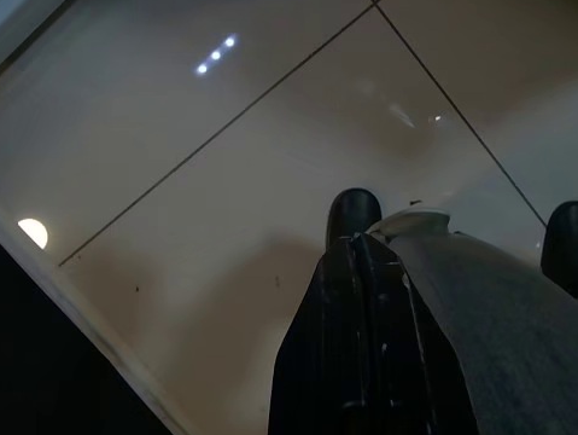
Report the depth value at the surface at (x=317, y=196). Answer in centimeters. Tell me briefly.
The surface at (x=317, y=196) sits 62.3 centimeters from the camera.

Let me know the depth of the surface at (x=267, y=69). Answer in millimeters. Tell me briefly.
The distance between the lens and the surface at (x=267, y=69) is 613 millimeters.

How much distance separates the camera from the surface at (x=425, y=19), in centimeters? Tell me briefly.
From the viewpoint of this photo, the surface at (x=425, y=19) is 59.3 centimeters away.

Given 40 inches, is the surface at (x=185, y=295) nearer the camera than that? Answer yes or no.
Yes.

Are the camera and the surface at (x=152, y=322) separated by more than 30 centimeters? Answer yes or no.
Yes.

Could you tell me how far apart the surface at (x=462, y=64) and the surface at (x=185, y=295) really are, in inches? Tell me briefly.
Straight-line distance, the surface at (x=462, y=64) to the surface at (x=185, y=295): 17.8 inches.

